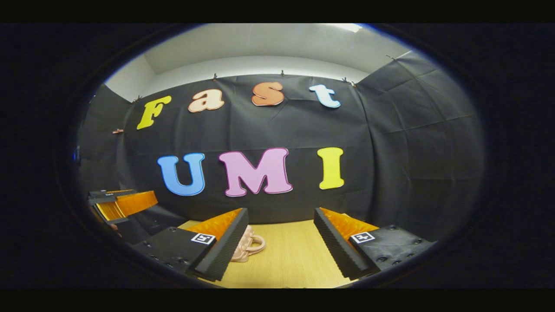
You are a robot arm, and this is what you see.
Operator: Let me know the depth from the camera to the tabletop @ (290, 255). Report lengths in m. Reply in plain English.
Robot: 0.463 m from the camera.
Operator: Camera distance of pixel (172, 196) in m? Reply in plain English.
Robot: It's roughly 0.628 m from the lens.
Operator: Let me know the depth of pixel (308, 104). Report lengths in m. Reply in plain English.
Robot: Somewhere near 0.718 m.
